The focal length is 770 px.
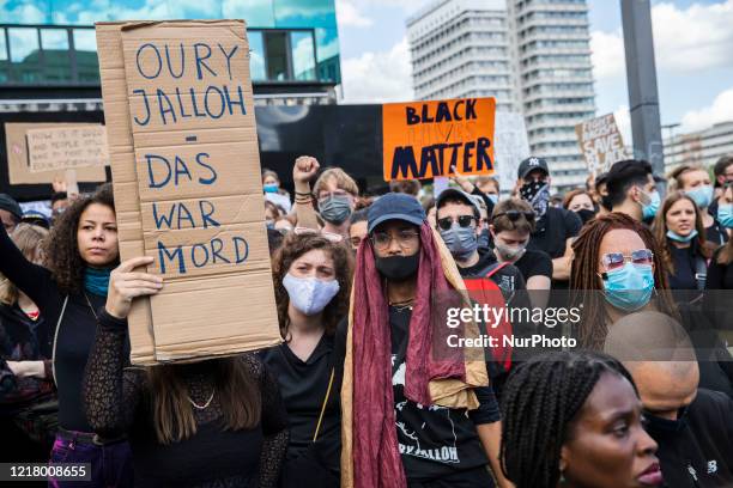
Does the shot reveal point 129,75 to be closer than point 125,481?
Yes

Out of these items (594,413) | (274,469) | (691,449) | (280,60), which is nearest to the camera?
(594,413)

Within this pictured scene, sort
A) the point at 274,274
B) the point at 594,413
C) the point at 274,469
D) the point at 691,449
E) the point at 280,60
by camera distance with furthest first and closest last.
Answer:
1. the point at 280,60
2. the point at 274,274
3. the point at 274,469
4. the point at 691,449
5. the point at 594,413

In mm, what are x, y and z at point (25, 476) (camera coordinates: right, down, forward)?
(-1853, 1267, 4207)

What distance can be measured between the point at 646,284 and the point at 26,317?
3279mm

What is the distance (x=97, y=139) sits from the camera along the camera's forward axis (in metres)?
8.29

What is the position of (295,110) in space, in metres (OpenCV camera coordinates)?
(-1.45, -2.71, 15.71)

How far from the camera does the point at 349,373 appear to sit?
310 cm

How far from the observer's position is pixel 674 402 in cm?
223

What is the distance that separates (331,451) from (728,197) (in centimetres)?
366

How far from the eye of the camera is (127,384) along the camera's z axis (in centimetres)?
261

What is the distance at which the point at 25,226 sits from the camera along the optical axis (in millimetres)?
4879

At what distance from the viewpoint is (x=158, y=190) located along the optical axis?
237 centimetres

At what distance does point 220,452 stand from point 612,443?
1404 millimetres

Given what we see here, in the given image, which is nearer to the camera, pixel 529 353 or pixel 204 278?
pixel 204 278

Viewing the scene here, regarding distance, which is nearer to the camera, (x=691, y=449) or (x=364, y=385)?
(x=691, y=449)

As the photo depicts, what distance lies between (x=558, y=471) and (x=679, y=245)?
3.95 m

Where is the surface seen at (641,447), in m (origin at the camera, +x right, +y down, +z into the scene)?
(0.62, 0.46, 1.74)

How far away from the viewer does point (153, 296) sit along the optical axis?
2.36 metres

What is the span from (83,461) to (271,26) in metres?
17.8

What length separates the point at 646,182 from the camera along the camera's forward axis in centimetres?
518

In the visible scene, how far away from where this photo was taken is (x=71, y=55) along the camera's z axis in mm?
17938

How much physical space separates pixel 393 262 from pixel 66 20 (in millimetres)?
17612
